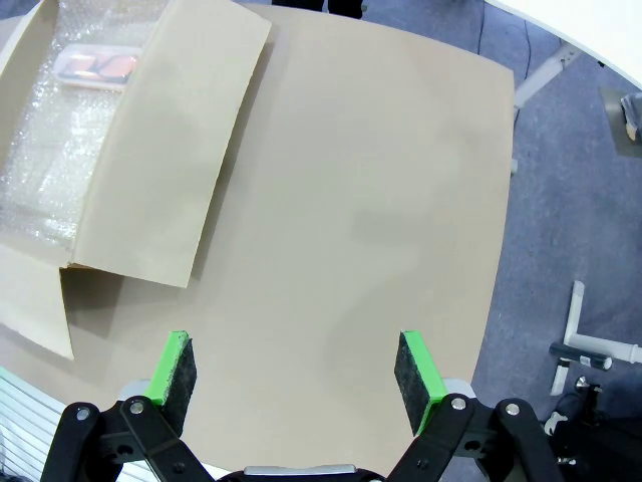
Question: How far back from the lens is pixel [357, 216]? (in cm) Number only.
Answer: 40.2

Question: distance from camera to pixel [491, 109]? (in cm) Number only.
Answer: 42.1

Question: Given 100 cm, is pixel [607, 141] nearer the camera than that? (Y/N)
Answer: N.

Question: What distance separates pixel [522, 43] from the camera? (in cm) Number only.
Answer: 139.7

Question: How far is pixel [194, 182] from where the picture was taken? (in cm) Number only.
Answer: 36.2

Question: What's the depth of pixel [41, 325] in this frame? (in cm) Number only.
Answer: 31.4

